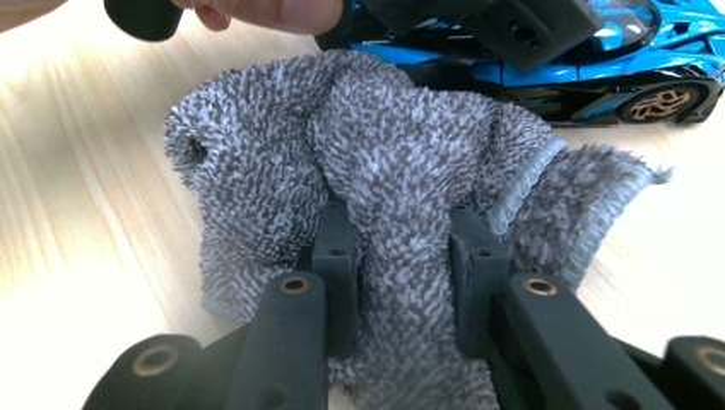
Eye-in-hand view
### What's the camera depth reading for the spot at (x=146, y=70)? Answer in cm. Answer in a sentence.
I'd estimate 17.3 cm.

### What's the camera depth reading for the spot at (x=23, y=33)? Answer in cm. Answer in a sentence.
I'd estimate 19.0 cm.

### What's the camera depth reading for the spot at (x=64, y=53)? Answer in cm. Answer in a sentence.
I'd estimate 18.2 cm.

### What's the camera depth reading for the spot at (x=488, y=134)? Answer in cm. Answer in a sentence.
I'd estimate 8.4 cm.

